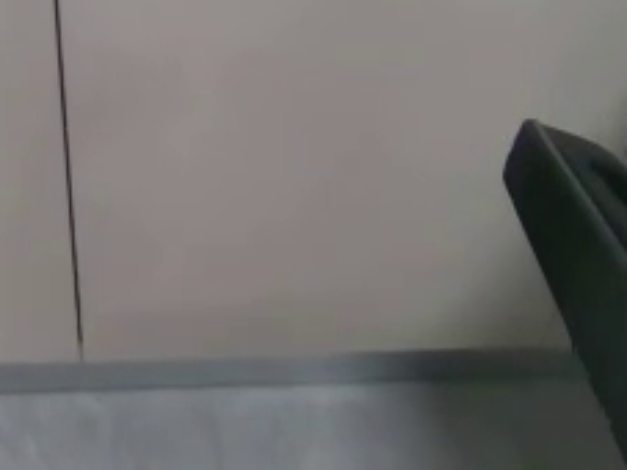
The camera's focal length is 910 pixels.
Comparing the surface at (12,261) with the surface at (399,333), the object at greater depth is the surface at (399,333).
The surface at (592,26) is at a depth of 64 cm.
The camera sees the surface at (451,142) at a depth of 69 cm.
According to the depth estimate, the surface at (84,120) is 61 cm from the camera.
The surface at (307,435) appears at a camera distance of 90 cm.
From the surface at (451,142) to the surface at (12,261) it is 34 cm.
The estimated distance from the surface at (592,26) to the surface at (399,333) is 32 cm.
